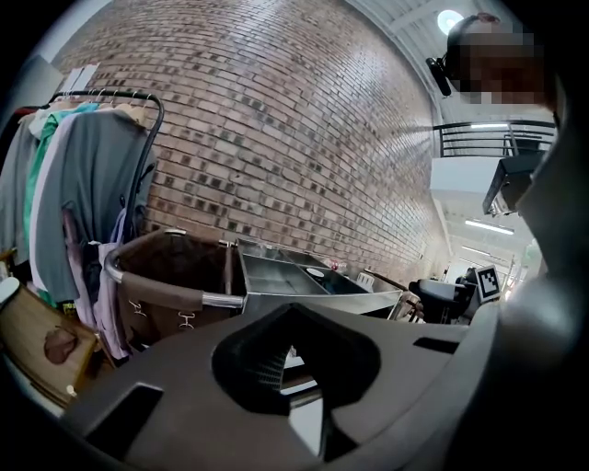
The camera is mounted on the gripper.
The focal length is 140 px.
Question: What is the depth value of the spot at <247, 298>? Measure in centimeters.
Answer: 22.7

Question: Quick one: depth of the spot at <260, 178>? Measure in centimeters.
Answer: 67.9

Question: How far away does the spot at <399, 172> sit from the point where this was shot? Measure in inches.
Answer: 47.4

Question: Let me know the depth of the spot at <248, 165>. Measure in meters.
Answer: 0.640

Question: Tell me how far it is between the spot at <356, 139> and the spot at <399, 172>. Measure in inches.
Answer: 29.9

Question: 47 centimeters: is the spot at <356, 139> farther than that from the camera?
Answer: yes

